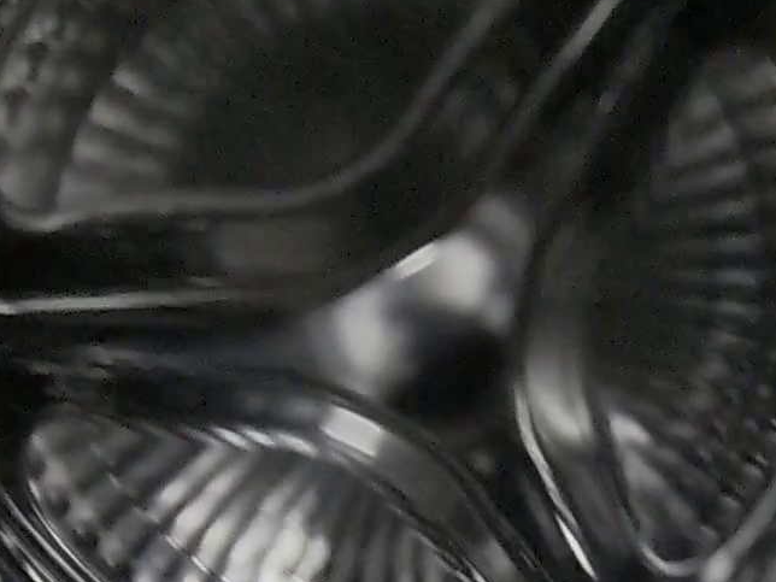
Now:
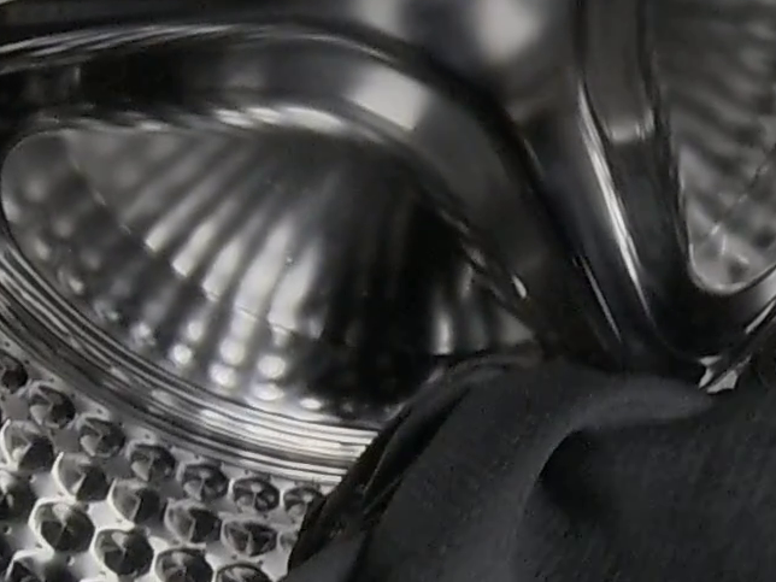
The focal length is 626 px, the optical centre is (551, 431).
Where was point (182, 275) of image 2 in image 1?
[177, 547]
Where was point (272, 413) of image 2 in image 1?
out of view
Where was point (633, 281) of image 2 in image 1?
[583, 567]
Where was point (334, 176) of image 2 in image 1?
[317, 481]
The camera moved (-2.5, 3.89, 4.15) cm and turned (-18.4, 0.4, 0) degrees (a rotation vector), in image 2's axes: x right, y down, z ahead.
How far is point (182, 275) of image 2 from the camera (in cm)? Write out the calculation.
Match in image 1: (177, 547)
Lens distortion: too large to triangulate
Depth ≈ 26.6 cm
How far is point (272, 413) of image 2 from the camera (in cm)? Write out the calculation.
Match in image 1: out of view, so can't triangulate
Depth ≈ 33.6 cm
